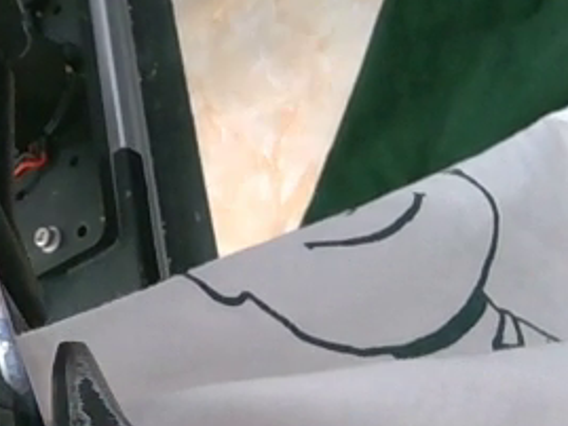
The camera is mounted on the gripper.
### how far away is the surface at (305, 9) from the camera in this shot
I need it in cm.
That's 40.6 cm.

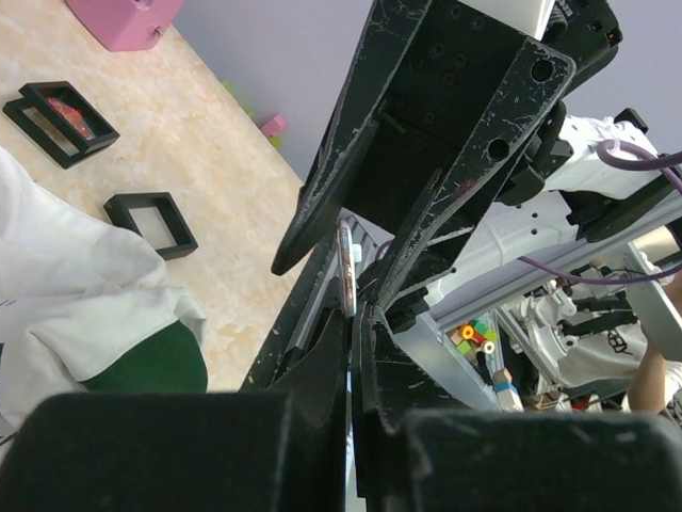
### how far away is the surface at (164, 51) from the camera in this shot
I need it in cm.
That's 67.1 cm.

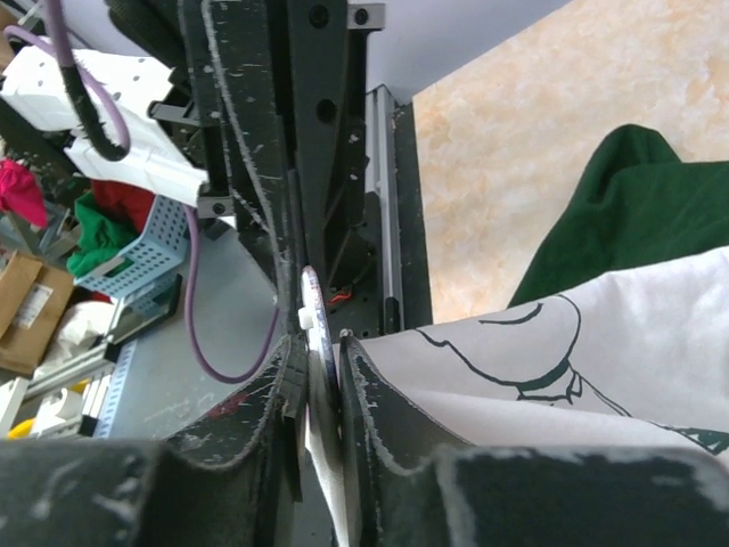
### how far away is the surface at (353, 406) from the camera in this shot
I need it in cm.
That's 9.2 cm.

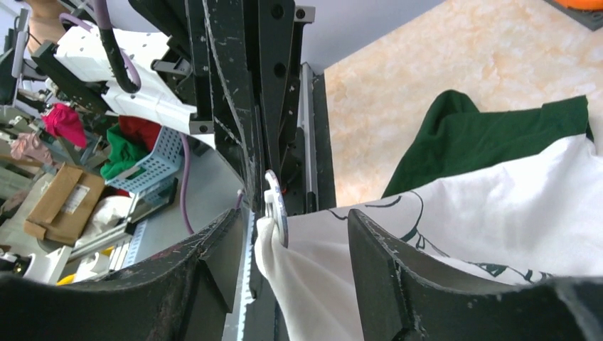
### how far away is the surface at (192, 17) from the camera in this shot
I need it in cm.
That's 18.0 cm.

